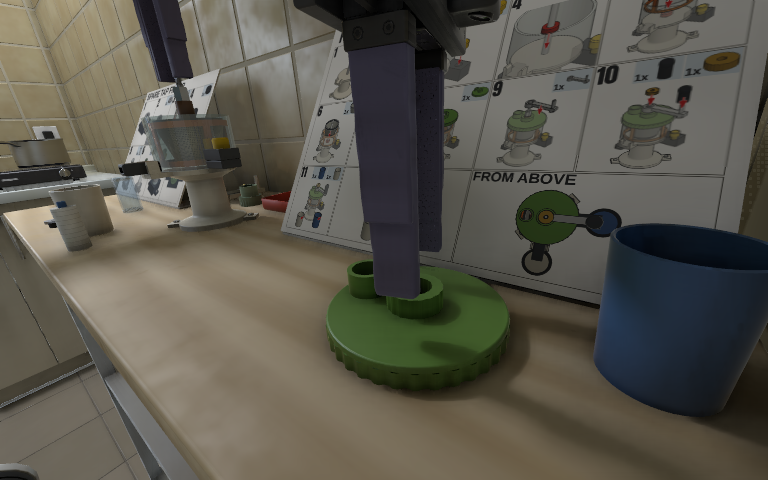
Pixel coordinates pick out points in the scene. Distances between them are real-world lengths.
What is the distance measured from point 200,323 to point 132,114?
131.3cm

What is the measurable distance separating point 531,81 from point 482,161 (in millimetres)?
79

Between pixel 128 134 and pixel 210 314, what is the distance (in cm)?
140.7

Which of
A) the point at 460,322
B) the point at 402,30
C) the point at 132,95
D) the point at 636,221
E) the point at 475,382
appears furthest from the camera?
the point at 132,95

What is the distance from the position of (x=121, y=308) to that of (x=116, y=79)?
131.6 centimetres

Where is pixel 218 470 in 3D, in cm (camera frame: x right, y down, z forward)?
(-6.9, 9.6, 12.8)

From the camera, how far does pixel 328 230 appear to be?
14.57 inches

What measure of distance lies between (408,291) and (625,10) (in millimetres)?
280

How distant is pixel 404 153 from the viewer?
0.440 ft

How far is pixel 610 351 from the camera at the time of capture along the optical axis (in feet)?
0.502

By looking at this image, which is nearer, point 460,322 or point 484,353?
point 484,353

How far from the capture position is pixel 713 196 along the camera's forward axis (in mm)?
191

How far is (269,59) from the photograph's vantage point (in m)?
0.617

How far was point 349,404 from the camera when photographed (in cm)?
15.4

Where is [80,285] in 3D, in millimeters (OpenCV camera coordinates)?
(-304, 46, 309)

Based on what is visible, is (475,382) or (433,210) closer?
(475,382)

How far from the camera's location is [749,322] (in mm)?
117

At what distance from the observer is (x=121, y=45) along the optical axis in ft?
3.323

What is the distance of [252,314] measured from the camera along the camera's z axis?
23.8 centimetres

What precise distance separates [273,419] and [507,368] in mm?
124

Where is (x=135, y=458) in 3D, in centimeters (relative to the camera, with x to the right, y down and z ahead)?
(-80.1, 70.5, 99.4)

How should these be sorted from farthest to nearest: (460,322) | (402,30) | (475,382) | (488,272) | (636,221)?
(488,272)
(636,221)
(460,322)
(475,382)
(402,30)

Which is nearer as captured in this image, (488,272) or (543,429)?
(543,429)
